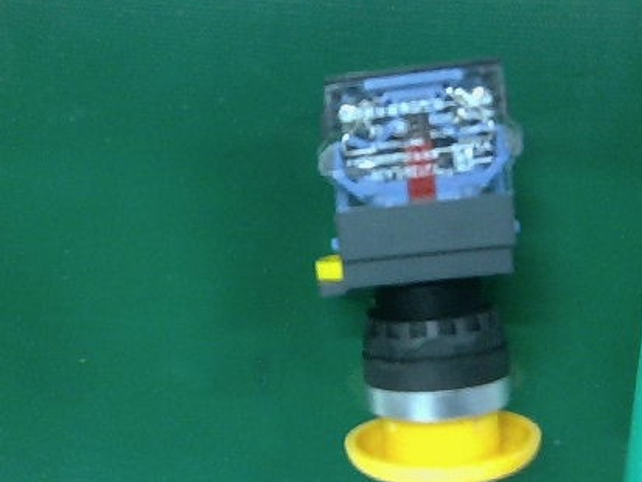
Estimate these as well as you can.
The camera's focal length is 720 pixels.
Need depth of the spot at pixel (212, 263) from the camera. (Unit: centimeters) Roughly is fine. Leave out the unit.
16
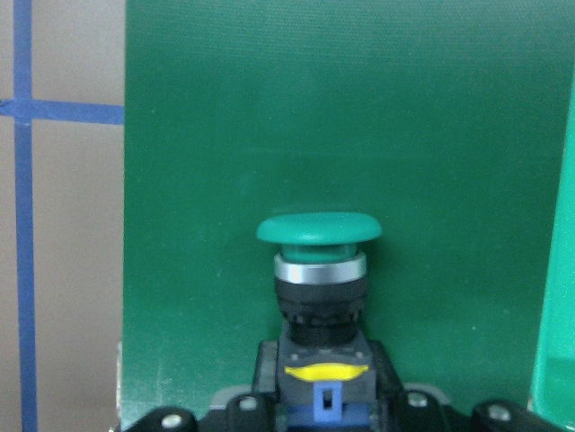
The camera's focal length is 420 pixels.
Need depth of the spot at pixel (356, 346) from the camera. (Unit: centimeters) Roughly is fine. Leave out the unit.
13
